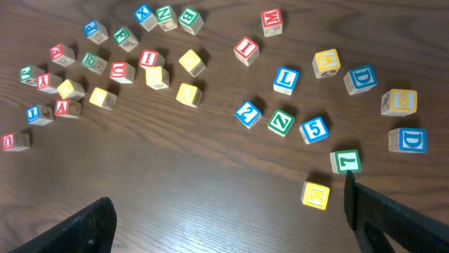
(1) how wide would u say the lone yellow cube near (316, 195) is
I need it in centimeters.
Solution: 3.3 centimeters
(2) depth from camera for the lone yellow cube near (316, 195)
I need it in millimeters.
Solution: 308 millimeters
